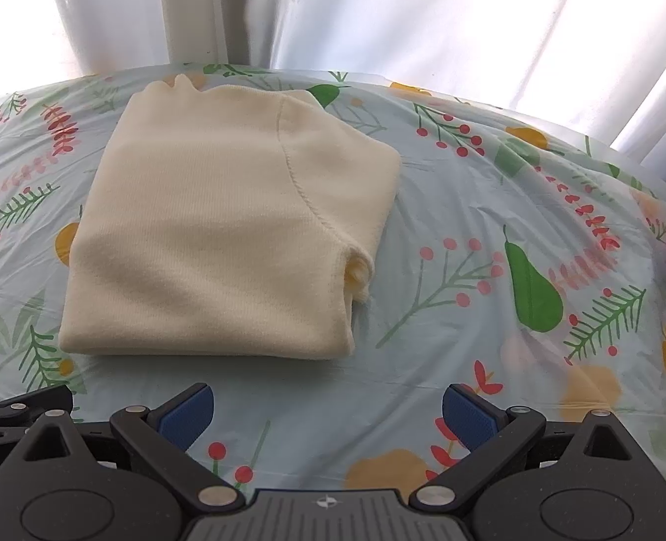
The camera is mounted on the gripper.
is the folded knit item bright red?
no, the folded knit item is cream colored.
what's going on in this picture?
a folded cream knit garment lies on a light blue sheet printed with leaves, berries and fruit, with a dark gripper open in front of it and pale curtains behind.
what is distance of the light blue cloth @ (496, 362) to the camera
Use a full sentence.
The range from the camera to the light blue cloth @ (496, 362) is 245 millimetres.
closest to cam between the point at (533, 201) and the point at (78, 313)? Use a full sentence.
Of the point at (533, 201) and the point at (78, 313), the lower depth value goes to the point at (78, 313).
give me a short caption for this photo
a gripper reaching toward a neatly folded knit on a botanical print cover.
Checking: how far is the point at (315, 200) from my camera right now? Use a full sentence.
The point at (315, 200) appears at a camera distance of 246 millimetres.
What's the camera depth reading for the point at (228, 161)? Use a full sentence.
The point at (228, 161) has a depth from the camera of 257 millimetres.
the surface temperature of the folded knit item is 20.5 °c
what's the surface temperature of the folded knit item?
it's 20.5 °c.
